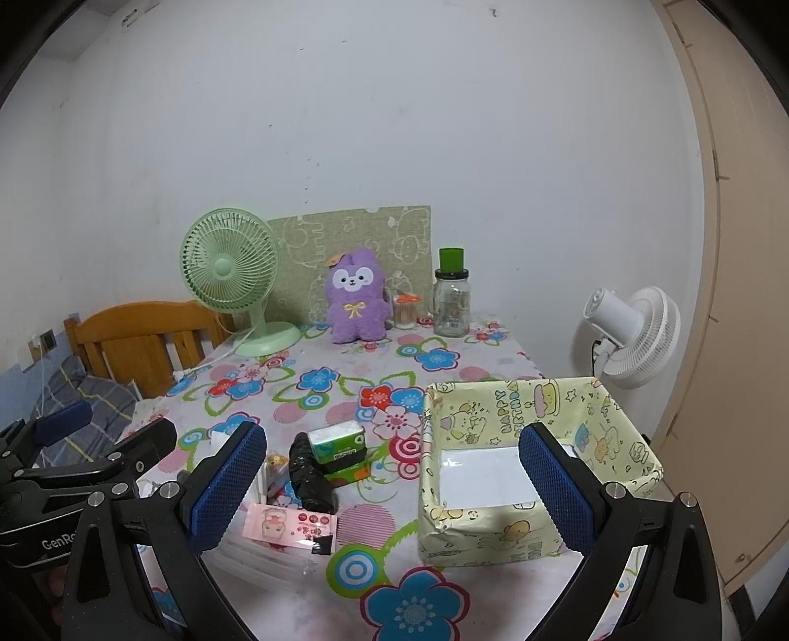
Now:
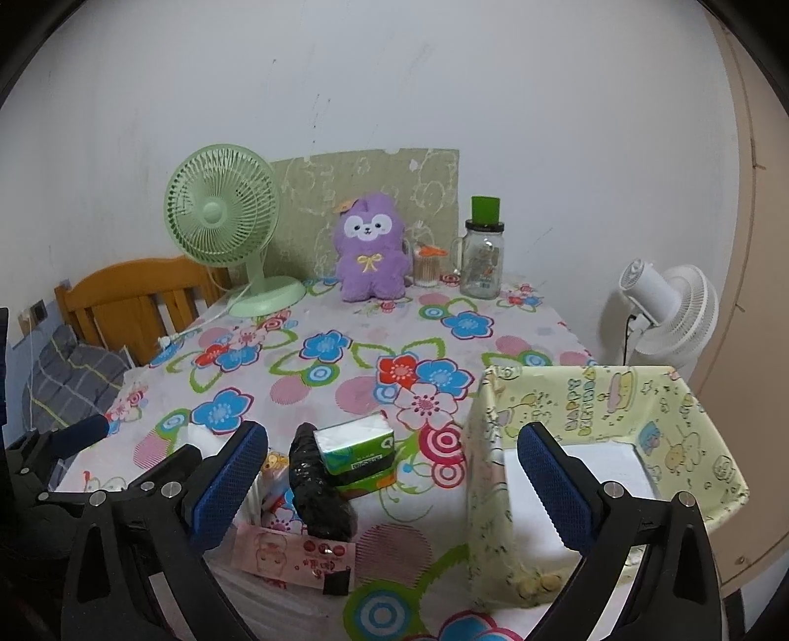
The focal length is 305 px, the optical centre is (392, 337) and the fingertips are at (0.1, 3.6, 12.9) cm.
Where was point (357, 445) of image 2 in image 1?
[338, 440]
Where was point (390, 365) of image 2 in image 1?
[369, 393]
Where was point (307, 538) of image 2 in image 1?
[301, 511]
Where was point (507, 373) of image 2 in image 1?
[444, 388]
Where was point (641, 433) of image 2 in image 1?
[576, 434]
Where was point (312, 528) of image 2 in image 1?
[305, 501]
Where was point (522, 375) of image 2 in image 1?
[456, 389]
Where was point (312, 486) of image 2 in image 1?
[306, 470]
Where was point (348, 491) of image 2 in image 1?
[333, 479]
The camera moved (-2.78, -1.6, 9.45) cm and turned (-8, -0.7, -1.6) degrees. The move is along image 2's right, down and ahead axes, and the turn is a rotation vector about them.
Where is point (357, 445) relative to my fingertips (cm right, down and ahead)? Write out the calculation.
In image 1: (338, 440)
Lens distortion: small
Corrected for the turn = (338, 440) rotated by (8, 0.7, 1.6) degrees = (342, 393)
Parallax in y = 393 − 445 = -52 px
Pixels from centre = 393 − 337 = 56 px
Depth = (focal length × move down − pixels from centre × move ahead) ÷ parallax = (305 × (-1.6) − 56 × 9.45) ÷ (-52) = (-488 − 529.2) ÷ (-52) = -1017.2 ÷ (-52) = 19.6 cm
Right of the camera ≈ -2.3 cm
Down from the camera ≈ 7.3 cm
From the fingertips = (right, down, depth) − fingertips = (-2.3, 7.3, 19.6) − (0.1, 3.6, 12.9) = (-2.4, 3.7, 6.7) cm
Would closing now pinch that exact spot? no
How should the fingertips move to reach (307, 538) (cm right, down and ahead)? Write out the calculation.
In image 1: (301, 511)
Lens distortion: too large to triangulate
Estimated depth ≈ 18.0 cm
Right of the camera ≈ -6.1 cm
Down from the camera ≈ 14.5 cm
From the fingertips = (right, down, depth) − fingertips = (-6.1, 14.5, 18.0) − (0.1, 3.6, 12.9) = (-6.2, 10.9, 5.1) cm
Would closing now pinch that exact spot? no
